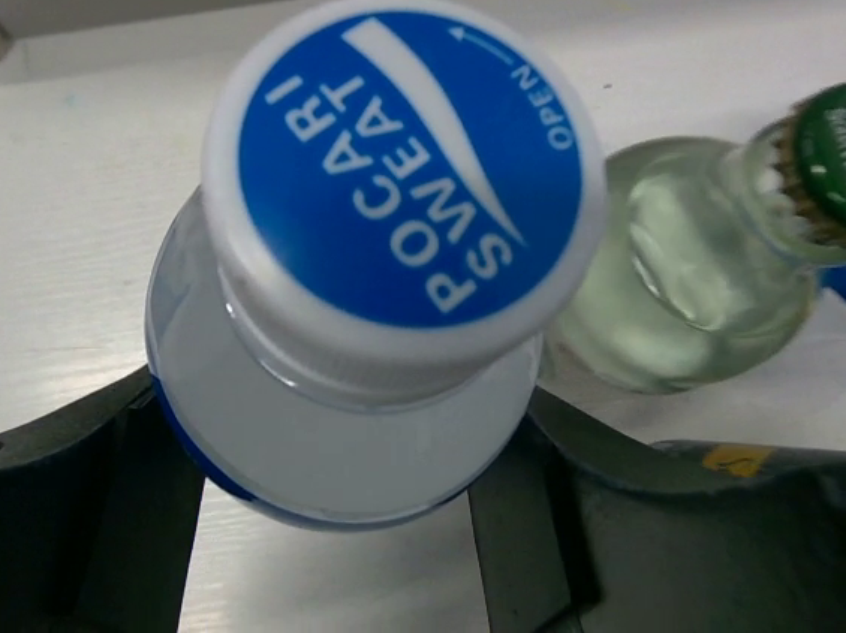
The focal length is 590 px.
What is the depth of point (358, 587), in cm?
22.1
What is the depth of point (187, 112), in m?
0.268
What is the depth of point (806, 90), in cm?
28.6
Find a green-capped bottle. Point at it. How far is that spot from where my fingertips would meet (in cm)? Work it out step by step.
Where the fingertips would meet: at (341, 347), depth ≈ 14.9 cm
Green-capped bottle: at (723, 232), depth ≈ 11.3 cm
Forward = object depth − fingertip depth = 11.3 − 14.9 = -3.6 cm
Right of the fingertips ≈ 7.6 cm
Down from the fingertips ≈ -2.6 cm
Total distance = √(forward² + right² + down²) = √((-3.6)² + 7.6² + (-2.6)²) = 8.8 cm
